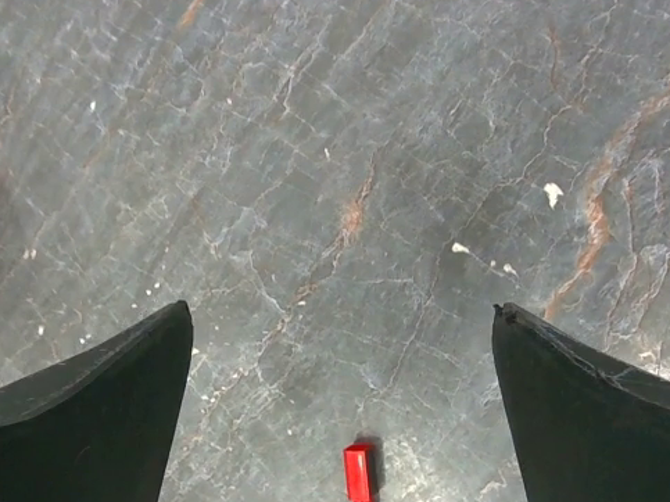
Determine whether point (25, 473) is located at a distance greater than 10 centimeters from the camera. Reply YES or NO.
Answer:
NO
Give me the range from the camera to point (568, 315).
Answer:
23.1 centimeters
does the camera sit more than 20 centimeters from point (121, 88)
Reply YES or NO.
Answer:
YES
